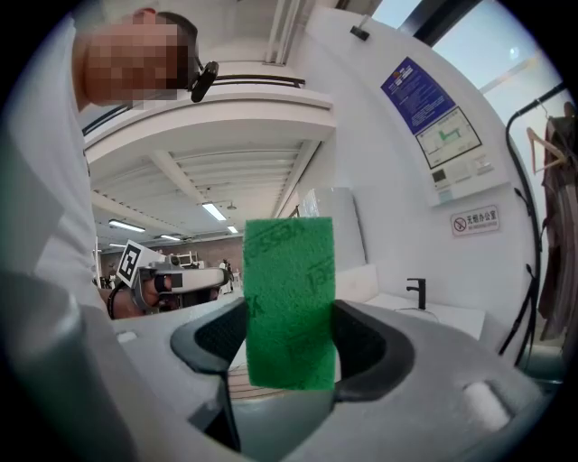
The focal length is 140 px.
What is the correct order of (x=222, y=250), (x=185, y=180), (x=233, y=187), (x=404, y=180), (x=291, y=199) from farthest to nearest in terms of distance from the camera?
(x=222, y=250) > (x=291, y=199) > (x=233, y=187) > (x=185, y=180) > (x=404, y=180)

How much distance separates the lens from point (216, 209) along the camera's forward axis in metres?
2.66

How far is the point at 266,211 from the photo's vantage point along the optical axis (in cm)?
442.9

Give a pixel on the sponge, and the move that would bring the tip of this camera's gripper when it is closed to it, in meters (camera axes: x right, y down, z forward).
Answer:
(290,303), offset (0.007, -0.002, -0.018)

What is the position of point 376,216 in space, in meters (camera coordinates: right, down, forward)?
(0.666, -0.112, 0.951)

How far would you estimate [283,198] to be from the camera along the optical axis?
331.6 centimetres

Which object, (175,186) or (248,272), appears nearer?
(248,272)

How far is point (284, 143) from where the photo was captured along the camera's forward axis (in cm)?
172.2

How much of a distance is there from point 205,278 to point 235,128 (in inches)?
55.97

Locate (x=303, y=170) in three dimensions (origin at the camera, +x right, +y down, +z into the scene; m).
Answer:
(0.231, -1.012, 2.158)

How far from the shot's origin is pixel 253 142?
1581 mm

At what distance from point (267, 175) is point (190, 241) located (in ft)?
16.15

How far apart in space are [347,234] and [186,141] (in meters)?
1.75

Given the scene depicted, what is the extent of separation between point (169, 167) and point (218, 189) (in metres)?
1.19

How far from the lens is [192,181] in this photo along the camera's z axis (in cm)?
205.2

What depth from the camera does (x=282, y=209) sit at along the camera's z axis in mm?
3979

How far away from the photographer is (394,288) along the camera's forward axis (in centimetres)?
81.5

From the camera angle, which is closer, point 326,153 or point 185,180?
point 326,153
